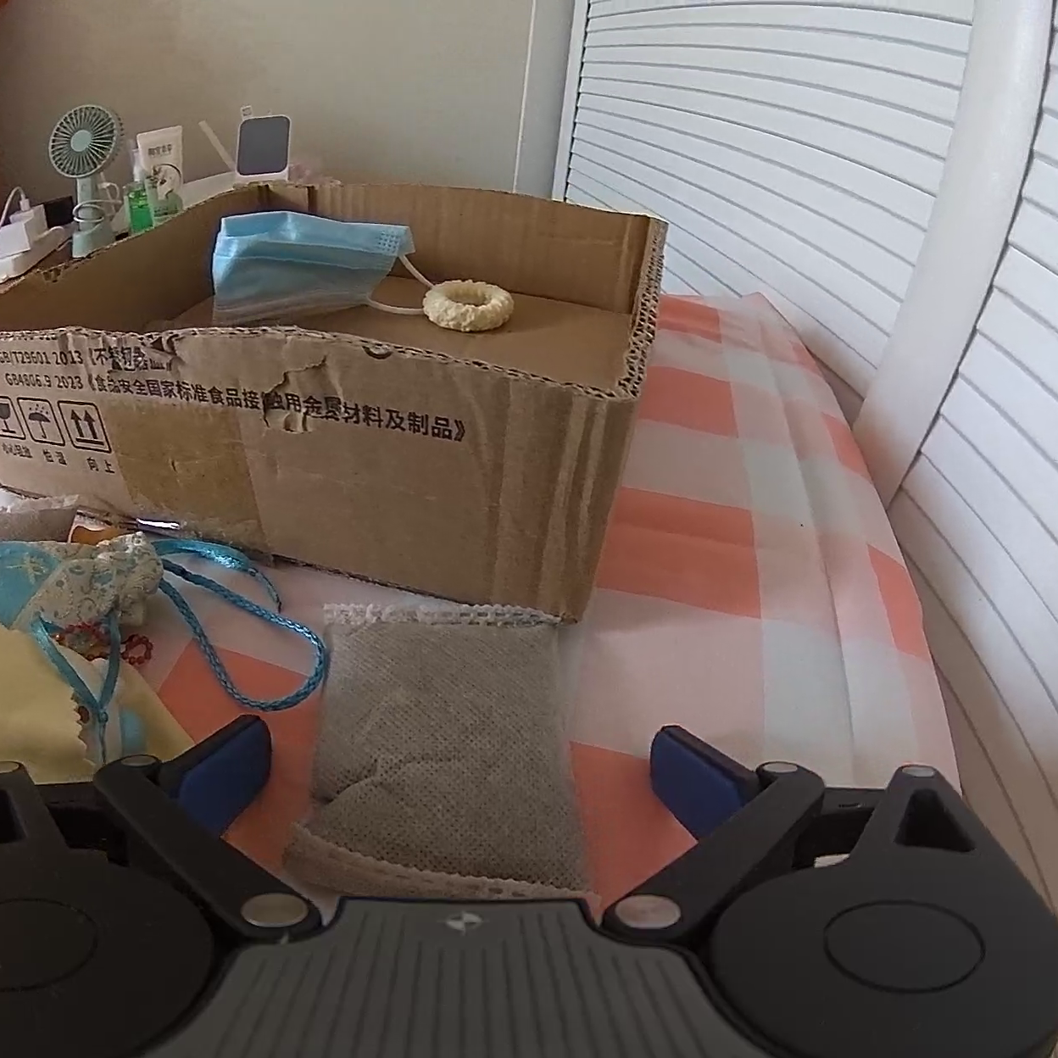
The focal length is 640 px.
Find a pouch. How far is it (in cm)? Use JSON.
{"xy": [442, 764], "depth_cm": 14.5}
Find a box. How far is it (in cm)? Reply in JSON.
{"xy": [332, 442], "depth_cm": 15.5}
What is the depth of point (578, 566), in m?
0.163
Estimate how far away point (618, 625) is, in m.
0.186
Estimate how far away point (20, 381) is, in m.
0.168
